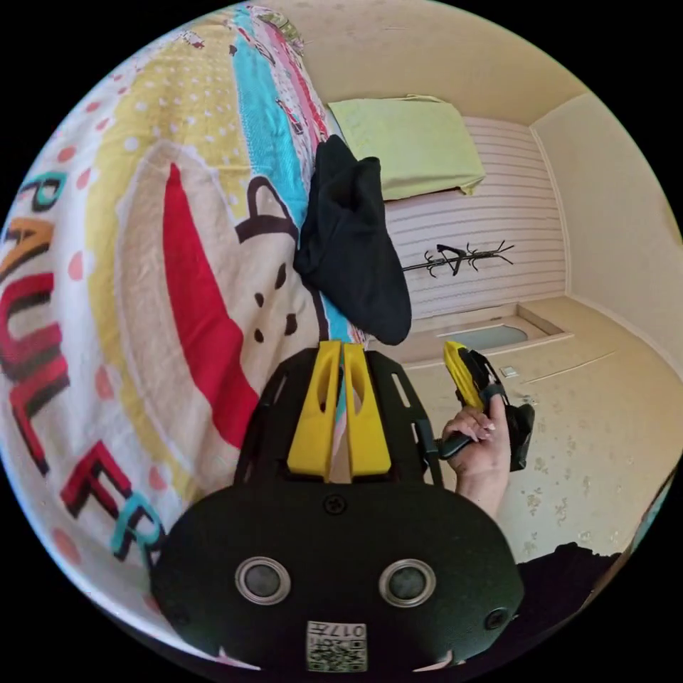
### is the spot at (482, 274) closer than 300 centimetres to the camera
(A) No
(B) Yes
B

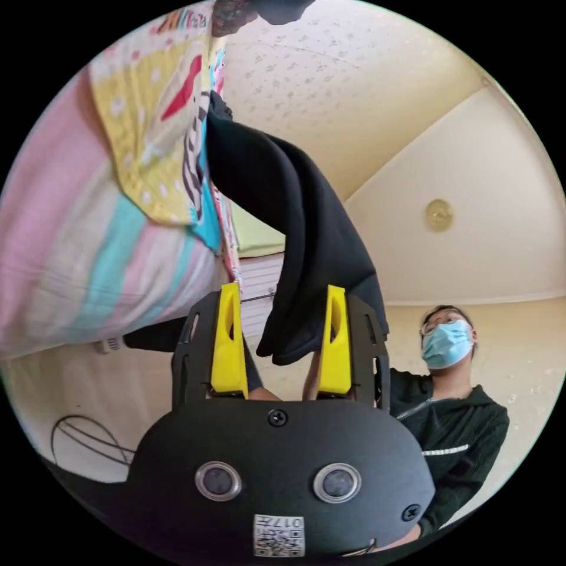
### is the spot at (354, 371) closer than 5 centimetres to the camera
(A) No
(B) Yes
A

